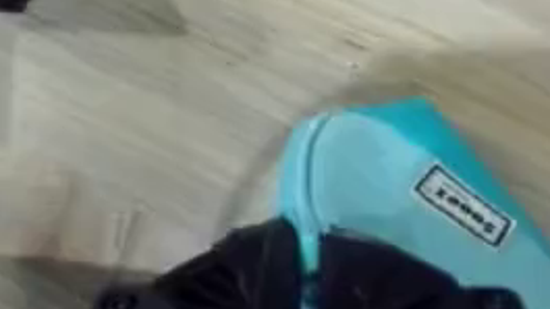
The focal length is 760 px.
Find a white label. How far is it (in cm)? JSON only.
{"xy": [443, 191], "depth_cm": 23.5}
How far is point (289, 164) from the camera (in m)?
0.24
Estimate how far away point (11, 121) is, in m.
0.32
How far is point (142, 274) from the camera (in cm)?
31.7
